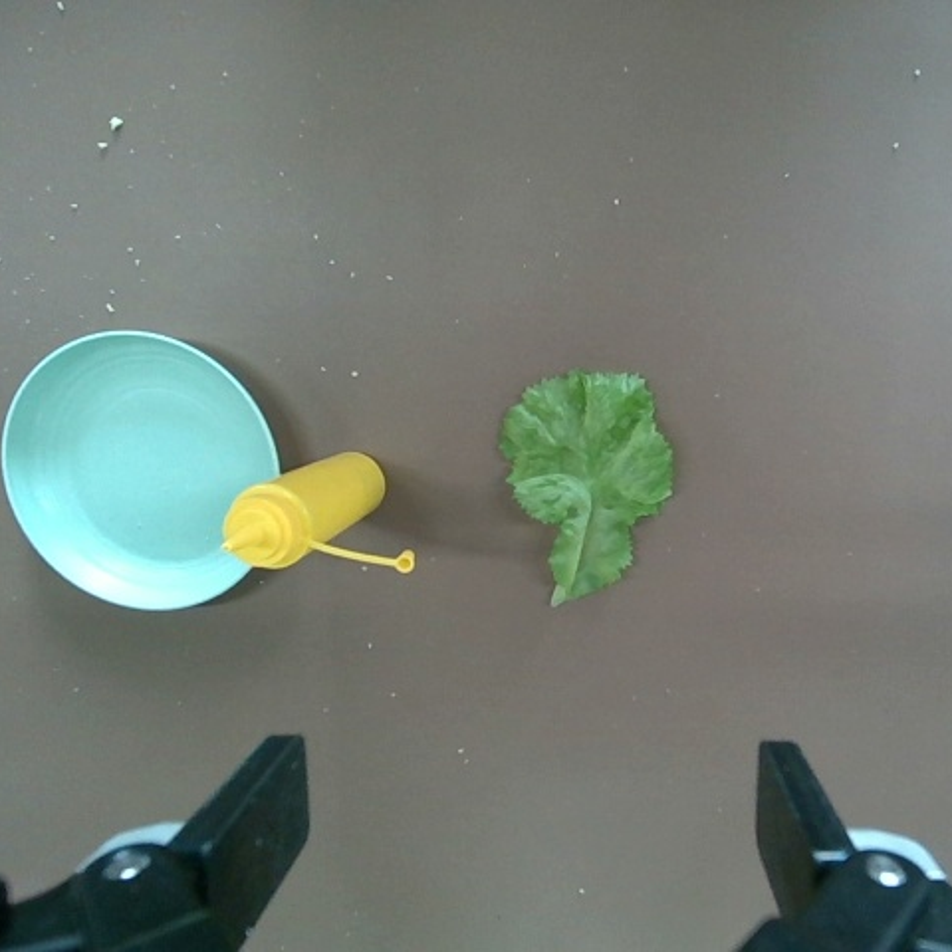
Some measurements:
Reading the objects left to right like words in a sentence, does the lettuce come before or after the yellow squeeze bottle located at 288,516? After
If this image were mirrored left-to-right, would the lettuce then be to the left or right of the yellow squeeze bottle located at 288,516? Left
